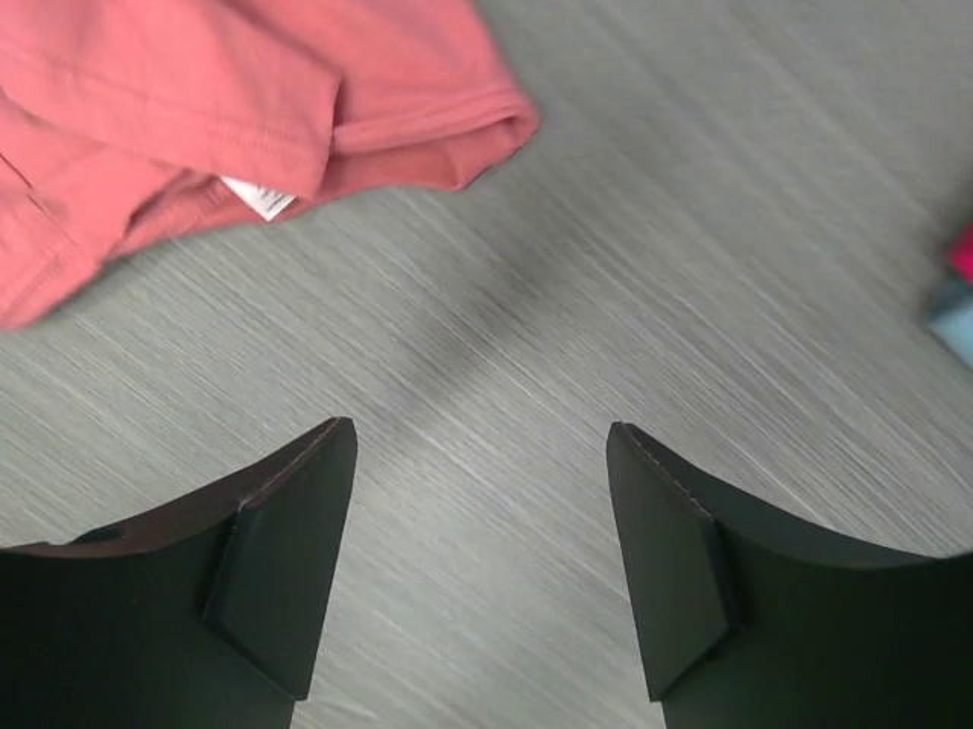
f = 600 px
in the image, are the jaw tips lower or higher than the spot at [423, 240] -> lower
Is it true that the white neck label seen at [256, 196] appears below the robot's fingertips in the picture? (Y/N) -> N
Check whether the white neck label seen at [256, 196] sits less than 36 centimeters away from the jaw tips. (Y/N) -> Y
